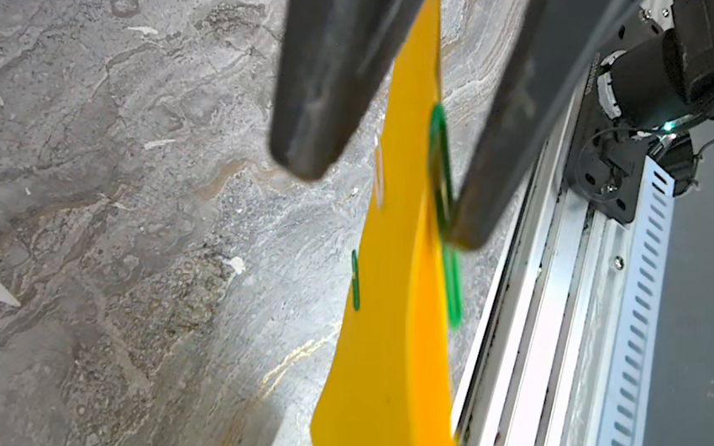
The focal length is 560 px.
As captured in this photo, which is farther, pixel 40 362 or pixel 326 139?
pixel 40 362

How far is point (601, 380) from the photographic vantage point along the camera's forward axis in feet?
1.218

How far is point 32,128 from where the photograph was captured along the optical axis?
0.262 meters

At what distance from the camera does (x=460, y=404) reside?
0.330 m

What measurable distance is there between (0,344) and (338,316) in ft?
0.452

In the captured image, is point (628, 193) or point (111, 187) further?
point (628, 193)

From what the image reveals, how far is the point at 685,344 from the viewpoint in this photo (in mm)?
412

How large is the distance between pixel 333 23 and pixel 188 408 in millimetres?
233

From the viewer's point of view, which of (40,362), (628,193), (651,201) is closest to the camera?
(40,362)

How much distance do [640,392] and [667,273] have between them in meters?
0.092

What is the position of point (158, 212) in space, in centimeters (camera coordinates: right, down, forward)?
(-8.8, -0.7, 27.7)

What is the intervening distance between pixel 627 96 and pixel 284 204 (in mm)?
263

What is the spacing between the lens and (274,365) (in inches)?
11.30

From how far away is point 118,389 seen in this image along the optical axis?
0.856 feet

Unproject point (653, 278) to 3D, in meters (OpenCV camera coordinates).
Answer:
(0.227, 0.040, 0.410)

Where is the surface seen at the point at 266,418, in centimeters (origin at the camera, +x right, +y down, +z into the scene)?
(-3.9, 8.2, 28.2)

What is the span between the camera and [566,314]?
14.61 inches

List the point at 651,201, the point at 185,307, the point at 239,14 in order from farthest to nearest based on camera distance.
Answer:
the point at 651,201, the point at 239,14, the point at 185,307

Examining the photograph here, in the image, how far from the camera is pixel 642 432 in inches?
14.92

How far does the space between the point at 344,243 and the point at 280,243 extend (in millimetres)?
35

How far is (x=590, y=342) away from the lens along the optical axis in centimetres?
37.4

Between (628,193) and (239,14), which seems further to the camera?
(628,193)

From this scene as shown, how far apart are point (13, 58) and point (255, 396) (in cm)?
17.5
